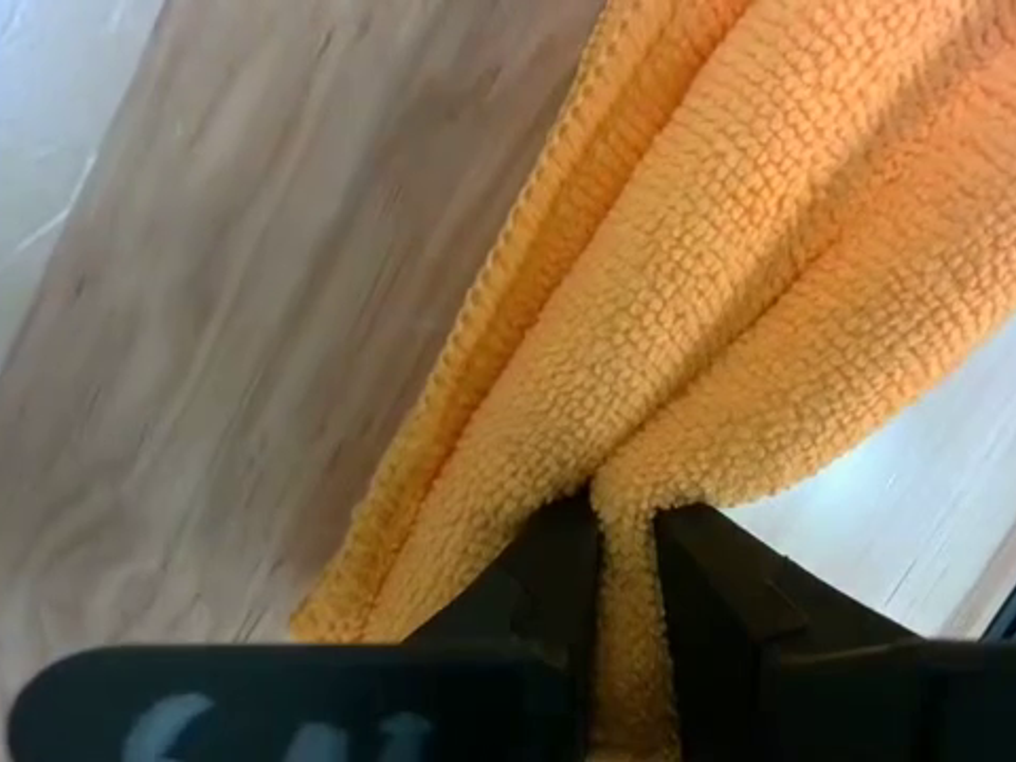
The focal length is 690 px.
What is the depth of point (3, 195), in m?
0.061
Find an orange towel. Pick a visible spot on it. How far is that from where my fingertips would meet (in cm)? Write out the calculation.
Where the fingertips would meet: pixel (613, 508), depth ≈ 11.0 cm
Orange towel: pixel (640, 477), depth ≈ 8.5 cm
Ahead = object depth - fingertip depth = 8.5 - 11.0 = -2.5 cm
Right of the fingertips ≈ 0.1 cm
Down from the fingertips ≈ -0.8 cm
Distance = sqrt(ahead^2 + right^2 + down^2) = sqrt((-2.5)^2 + 0.1^2 + (-0.8)^2) = 2.6 cm
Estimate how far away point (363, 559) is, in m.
0.085
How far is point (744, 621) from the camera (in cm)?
6.2
